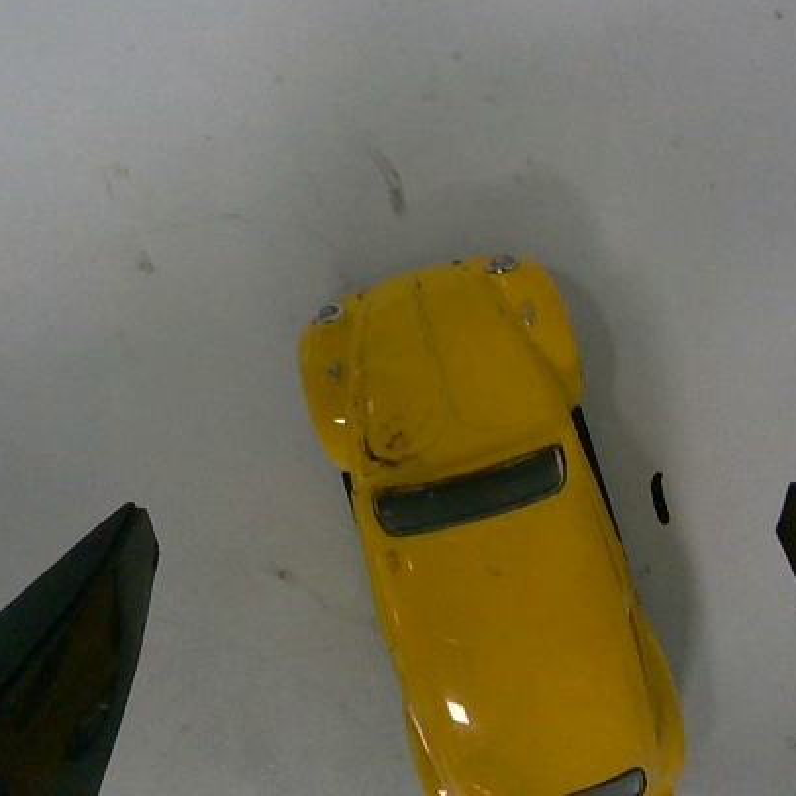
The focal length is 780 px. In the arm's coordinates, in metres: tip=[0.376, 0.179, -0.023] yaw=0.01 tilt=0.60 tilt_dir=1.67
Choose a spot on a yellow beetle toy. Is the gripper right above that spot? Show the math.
Yellow beetle toy: pixel (489, 524)
Going straight down, the gripper lands at: (430, 497)
Offset right in the image ~ 0.008 m
Offset up in the image ~ -0.003 m
Image right, in the arm's axes = (cos(yaw), sin(yaw)) = (cos(0.01), sin(0.01)) = (1.000, 0.010)
Image up, in the arm's axes = (-sin(yaw), cos(yaw)) = (-0.010, 1.000)
Move = offset right * image right + offset up * image up = 0.008 * (1.000, 0.010) + (-0.003) * (-0.010, 1.000) = (0.008, -0.003) m
Goal = tip + move = (0.376, 0.179) + (0.008, -0.003) = (0.384, 0.176) m
Length of the move = sqrt(0.008**2 + (-0.003)**2) = 0.009 m
Lined up (within 0.02 m)? 0.009 < 0.02, so yes
